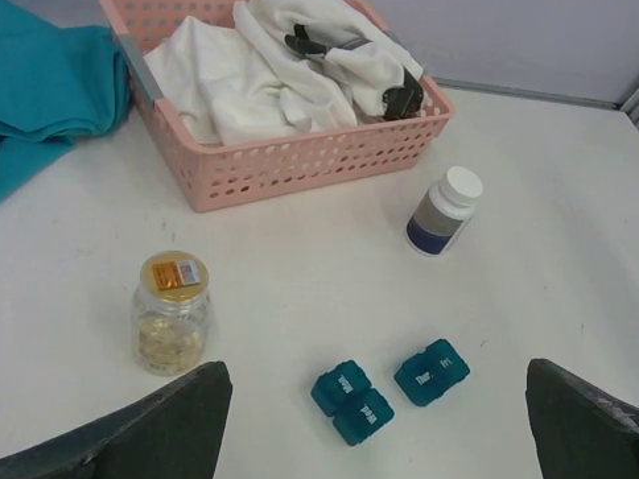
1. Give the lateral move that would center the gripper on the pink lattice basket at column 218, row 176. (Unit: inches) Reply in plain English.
The left/right displacement of the pink lattice basket at column 218, row 176 relative to the tool tip is 5.2 in left.
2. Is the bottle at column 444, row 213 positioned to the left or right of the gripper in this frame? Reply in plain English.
The bottle at column 444, row 213 is positioned to the gripper's right.
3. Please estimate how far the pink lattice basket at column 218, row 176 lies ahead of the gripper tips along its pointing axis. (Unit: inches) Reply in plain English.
Along where the gripper points, the separation between its tips and the pink lattice basket at column 218, row 176 is 10.7 in.
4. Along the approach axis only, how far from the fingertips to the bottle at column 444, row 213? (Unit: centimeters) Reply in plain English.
The remaining forward travel before the fingers are even with the bottle at column 444, row 213 is 29.2 cm.
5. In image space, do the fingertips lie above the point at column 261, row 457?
Yes.
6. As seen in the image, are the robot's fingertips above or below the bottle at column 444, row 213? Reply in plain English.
In the image, the robot's fingertips are below the bottle at column 444, row 213.
